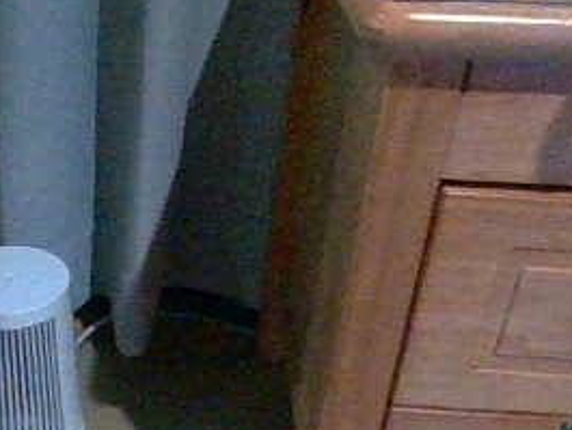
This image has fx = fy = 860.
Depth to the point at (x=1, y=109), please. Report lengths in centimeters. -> Approximately 78.7cm.
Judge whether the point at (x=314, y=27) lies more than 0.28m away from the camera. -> Yes
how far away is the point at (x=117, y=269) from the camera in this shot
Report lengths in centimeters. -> Its depth is about 89.4cm.
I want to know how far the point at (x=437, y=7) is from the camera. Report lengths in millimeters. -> The camera is 400mm from the point at (x=437, y=7).
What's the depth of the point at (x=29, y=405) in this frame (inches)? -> About 29.9in from the camera.
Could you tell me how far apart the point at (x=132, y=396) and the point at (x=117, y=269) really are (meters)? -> That's roughly 0.146m.
